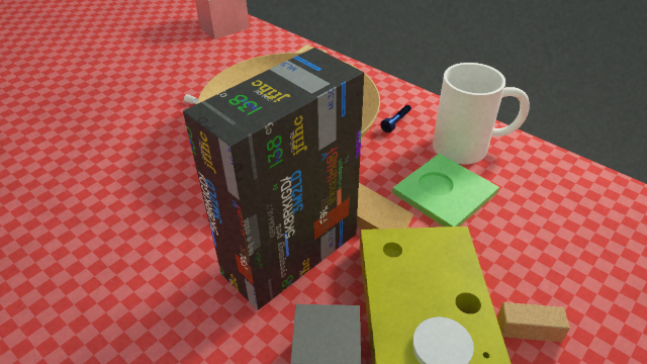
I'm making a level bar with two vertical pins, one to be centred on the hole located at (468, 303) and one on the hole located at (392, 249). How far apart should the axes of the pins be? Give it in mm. 85 millimetres.
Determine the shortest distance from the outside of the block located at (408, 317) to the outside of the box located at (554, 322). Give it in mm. 9 millimetres.
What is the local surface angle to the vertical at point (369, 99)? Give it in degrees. 33 deg.
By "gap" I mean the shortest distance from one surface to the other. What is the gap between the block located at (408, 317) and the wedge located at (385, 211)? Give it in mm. 7 millimetres.
